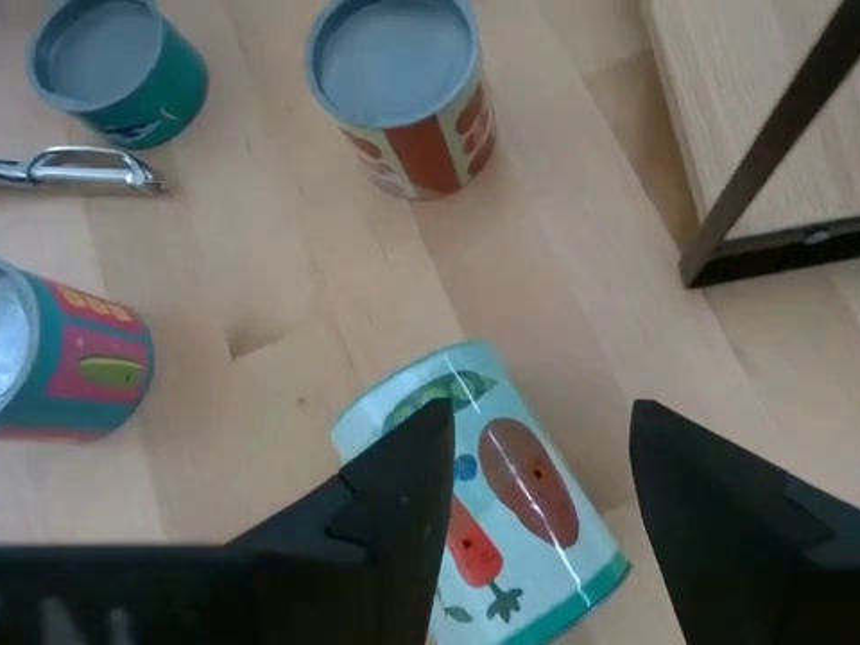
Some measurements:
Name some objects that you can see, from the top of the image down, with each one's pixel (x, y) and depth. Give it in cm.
green toy can: [122, 68], 25.3 cm
brown toy can: [402, 79], 20.6 cm
teal pink toy can: [527, 556], 15.6 cm

